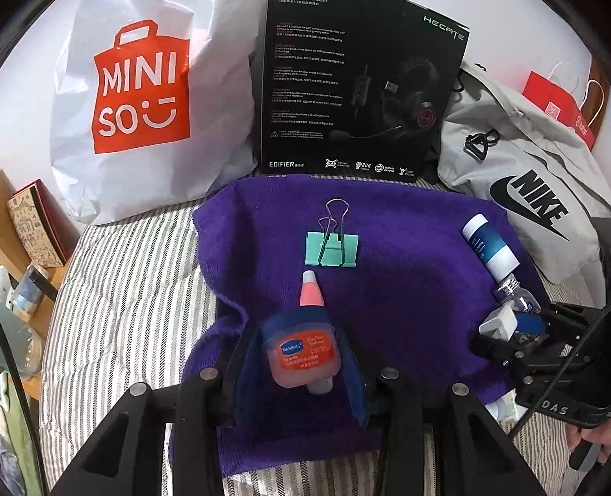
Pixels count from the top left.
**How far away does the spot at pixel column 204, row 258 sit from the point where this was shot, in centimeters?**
About 14.9cm.

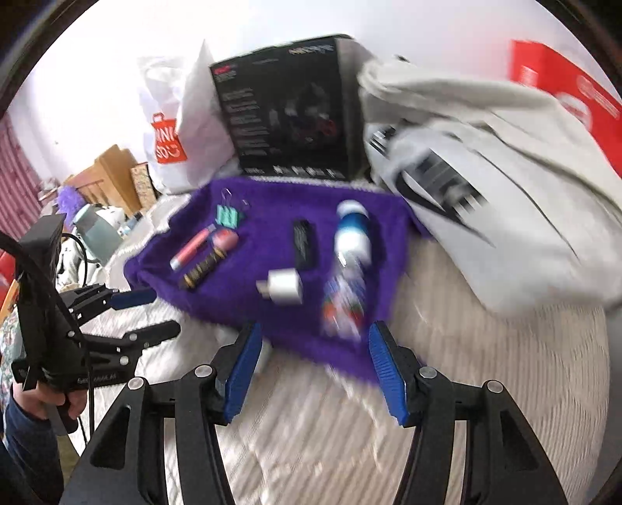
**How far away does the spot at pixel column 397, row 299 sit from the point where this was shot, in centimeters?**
About 23.8cm.

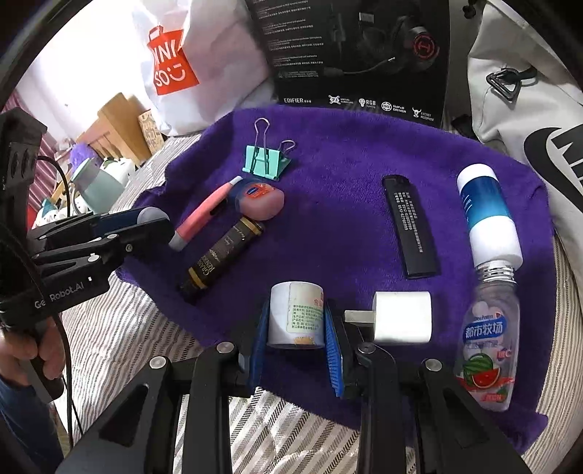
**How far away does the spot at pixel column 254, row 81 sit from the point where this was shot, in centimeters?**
About 22.9cm.

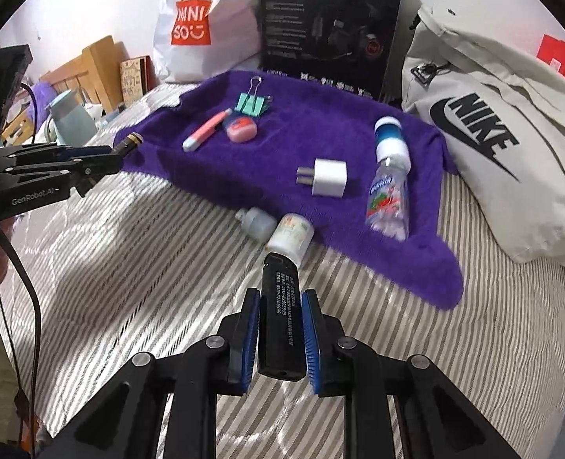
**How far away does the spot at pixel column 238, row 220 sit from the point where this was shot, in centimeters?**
About 21.4cm.

